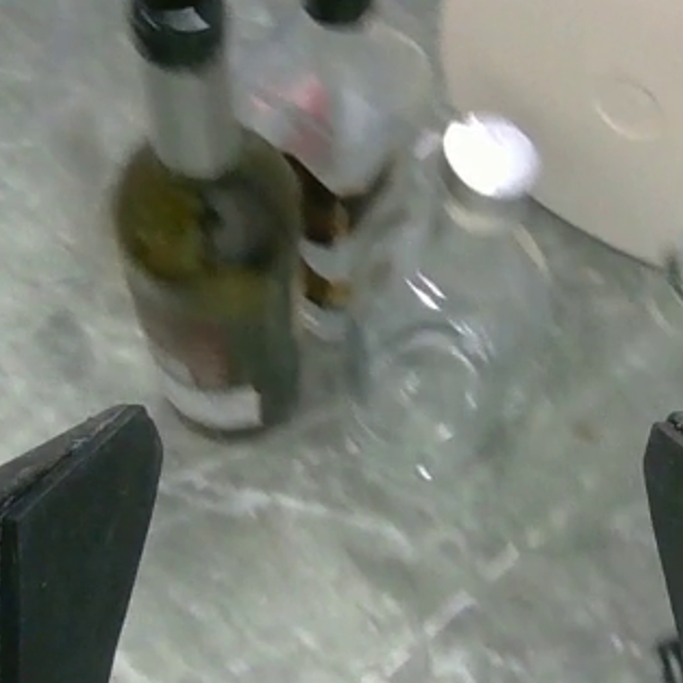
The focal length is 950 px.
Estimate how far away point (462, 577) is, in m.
0.495
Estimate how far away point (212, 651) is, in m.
0.462
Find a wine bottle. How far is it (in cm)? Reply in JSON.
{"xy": [205, 194], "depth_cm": 33.3}
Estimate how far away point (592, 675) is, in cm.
48.1
